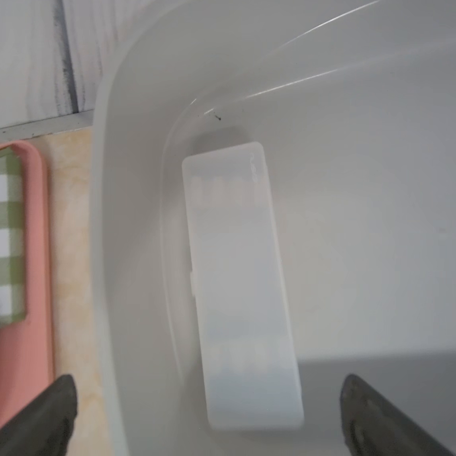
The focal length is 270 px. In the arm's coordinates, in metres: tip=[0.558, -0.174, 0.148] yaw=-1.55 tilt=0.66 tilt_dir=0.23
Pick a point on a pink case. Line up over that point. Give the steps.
Pink case: at (19, 347)
Where the gripper would land: (221, 330)
Gap right in the image ≈ -0.192 m
Gap up in the image ≈ -0.024 m
Image right, in the arm's axes = (cos(yaw), sin(yaw)) = (cos(-1.55), sin(-1.55)) = (0.021, -1.000)
Image up, in the arm's axes = (-sin(yaw), cos(yaw)) = (1.000, 0.021)
Move = gap right * image right + gap up * image up = -0.192 * (0.021, -1.000) + (-0.024) * (1.000, 0.021) = (-0.028, 0.191) m
New position = tip + move = (0.558, -0.174) + (-0.028, 0.191) = (0.530, 0.017) m
Distance to move = sqrt((-0.028)^2 + 0.191^2) = 0.193 m
Already lined up (within 0.02 m)? 0.193 >= 0.02, so no
